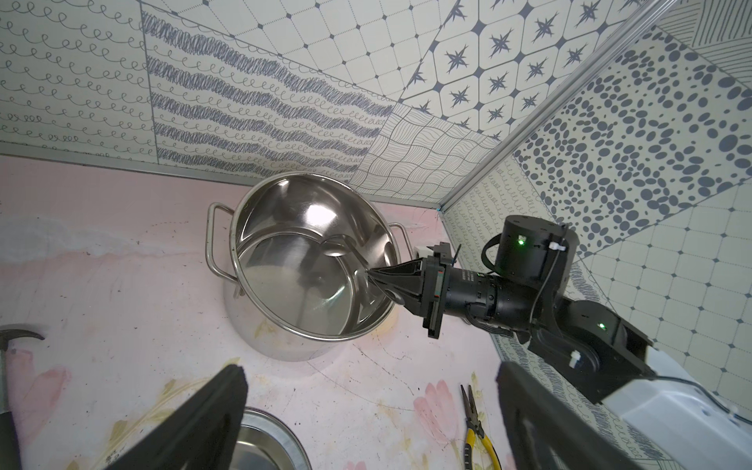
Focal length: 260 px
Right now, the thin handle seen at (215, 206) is 13 inches from the gripper tips.
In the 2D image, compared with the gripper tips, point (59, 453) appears lower.
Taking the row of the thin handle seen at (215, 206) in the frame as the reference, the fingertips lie below it.
